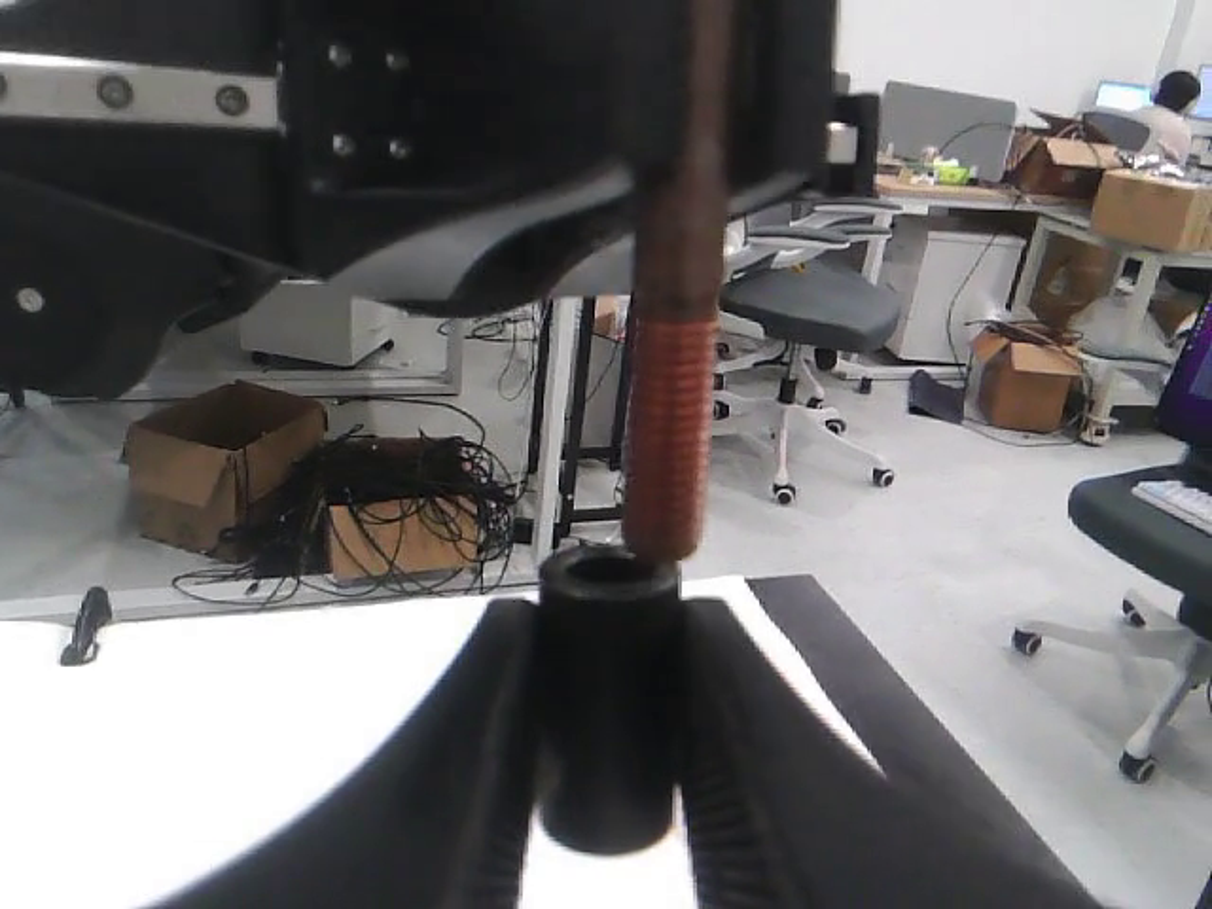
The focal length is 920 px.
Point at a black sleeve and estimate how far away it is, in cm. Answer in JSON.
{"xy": [606, 701], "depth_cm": 10.4}
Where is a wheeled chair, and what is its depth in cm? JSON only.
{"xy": [807, 302], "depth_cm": 265.6}
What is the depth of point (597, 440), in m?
2.676
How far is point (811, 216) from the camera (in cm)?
282.0
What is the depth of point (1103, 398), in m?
3.172
